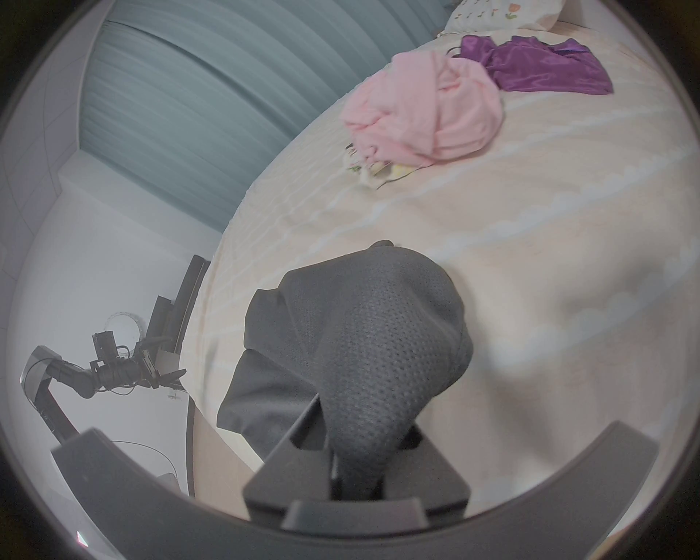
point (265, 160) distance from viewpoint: 142.5 centimeters
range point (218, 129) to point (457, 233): 197.2 centimeters
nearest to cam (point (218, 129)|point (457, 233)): point (457, 233)
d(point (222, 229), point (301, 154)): 223.9 centimeters
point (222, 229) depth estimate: 220.1 centimeters
